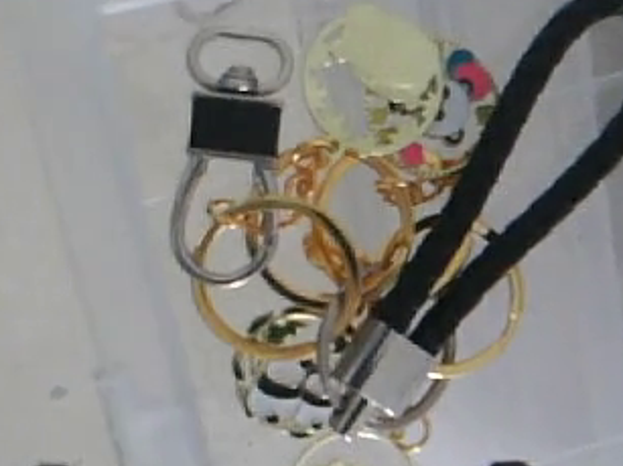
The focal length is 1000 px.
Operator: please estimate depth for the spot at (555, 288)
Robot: 37.5 cm
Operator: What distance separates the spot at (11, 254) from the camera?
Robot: 31.2 cm
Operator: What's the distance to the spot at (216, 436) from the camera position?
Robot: 33.8 cm
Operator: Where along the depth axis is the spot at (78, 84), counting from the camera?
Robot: 31.6 cm
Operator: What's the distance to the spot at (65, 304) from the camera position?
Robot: 31.9 cm
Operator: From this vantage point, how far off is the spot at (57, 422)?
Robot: 32.0 cm
